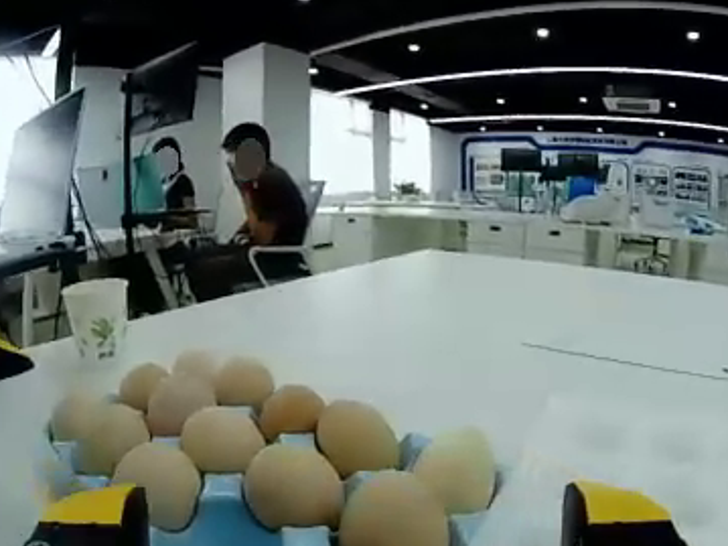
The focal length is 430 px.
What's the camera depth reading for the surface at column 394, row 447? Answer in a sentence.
Relative to the camera, the surface at column 394, row 447 sits at a depth of 0.19 m.
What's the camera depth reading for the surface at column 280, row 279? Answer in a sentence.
Relative to the camera, the surface at column 280, row 279 sits at a depth of 2.09 m.
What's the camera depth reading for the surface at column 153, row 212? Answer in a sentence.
Relative to the camera, the surface at column 153, row 212 sits at a depth of 1.56 m.
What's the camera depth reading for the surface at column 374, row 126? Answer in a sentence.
Relative to the camera, the surface at column 374, row 126 sits at a depth of 5.88 m.
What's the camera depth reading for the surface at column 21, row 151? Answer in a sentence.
Relative to the camera, the surface at column 21, row 151 sits at a depth of 0.60 m.
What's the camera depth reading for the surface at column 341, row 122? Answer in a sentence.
Relative to the camera, the surface at column 341, row 122 sits at a depth of 5.67 m.
